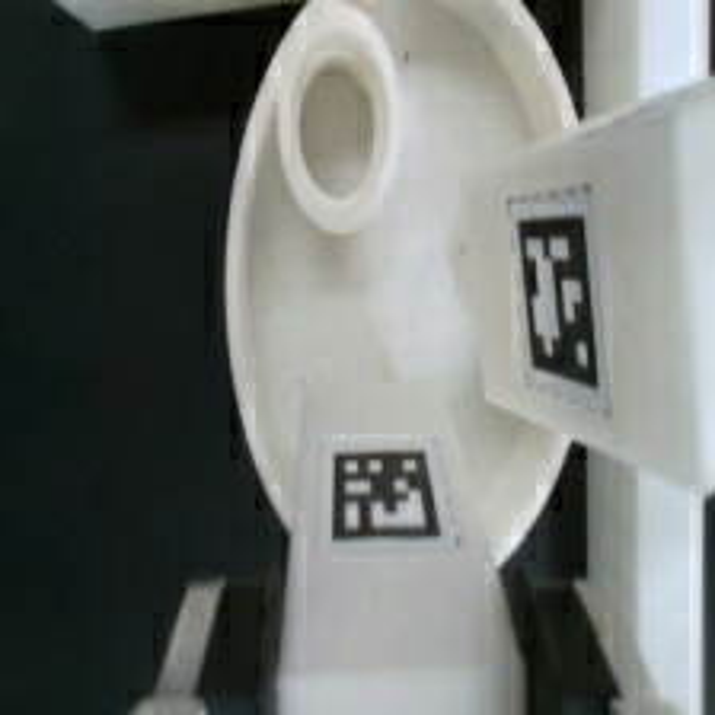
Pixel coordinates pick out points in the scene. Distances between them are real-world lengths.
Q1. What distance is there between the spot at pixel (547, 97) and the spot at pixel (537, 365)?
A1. 5.4 centimetres

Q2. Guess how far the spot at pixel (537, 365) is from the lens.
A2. 11.6 centimetres

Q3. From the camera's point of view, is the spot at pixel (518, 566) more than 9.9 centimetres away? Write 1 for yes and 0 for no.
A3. 1

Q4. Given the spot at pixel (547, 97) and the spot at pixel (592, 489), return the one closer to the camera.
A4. The spot at pixel (547, 97)

